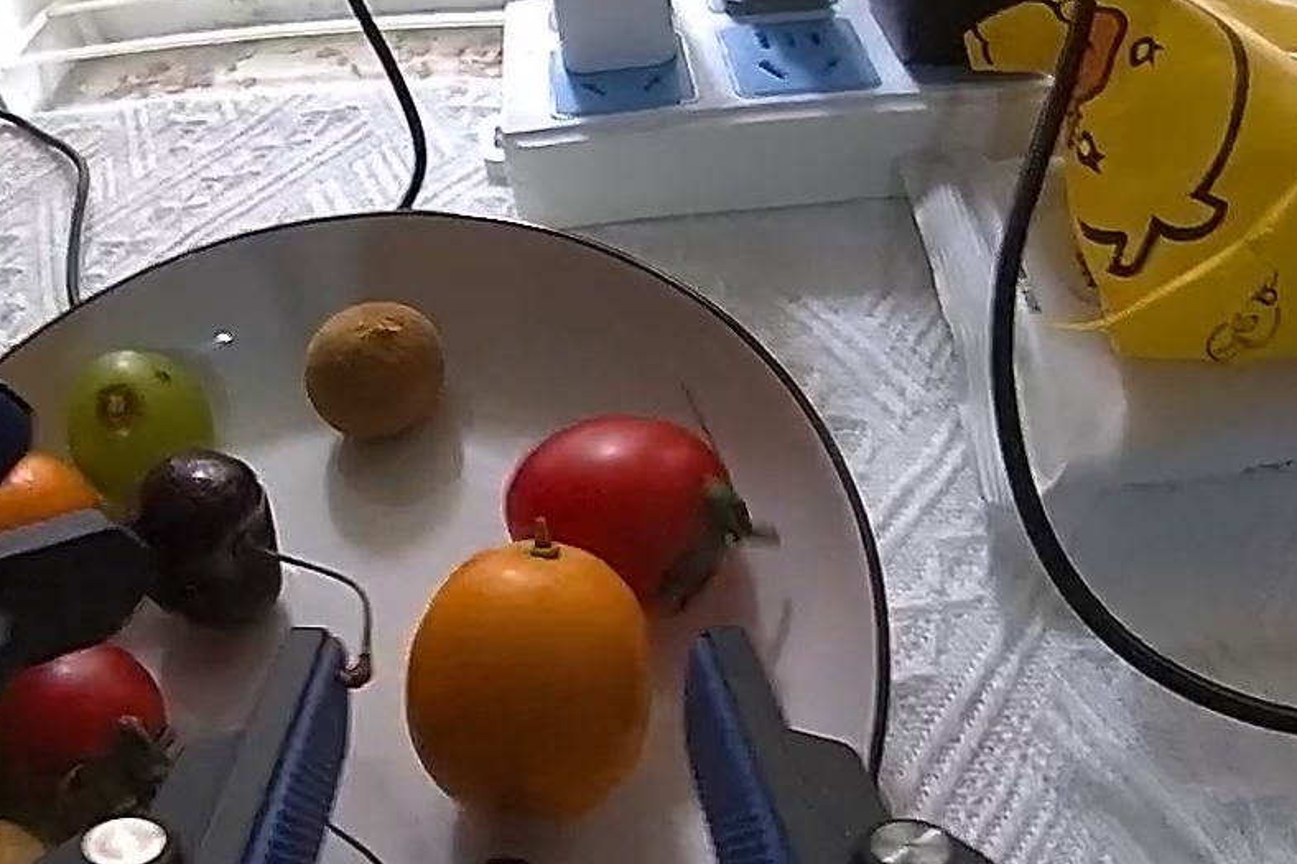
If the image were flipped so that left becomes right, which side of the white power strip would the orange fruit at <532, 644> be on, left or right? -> right
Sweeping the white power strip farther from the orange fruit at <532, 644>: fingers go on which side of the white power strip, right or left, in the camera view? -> left
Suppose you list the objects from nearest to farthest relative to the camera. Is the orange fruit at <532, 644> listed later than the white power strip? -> no
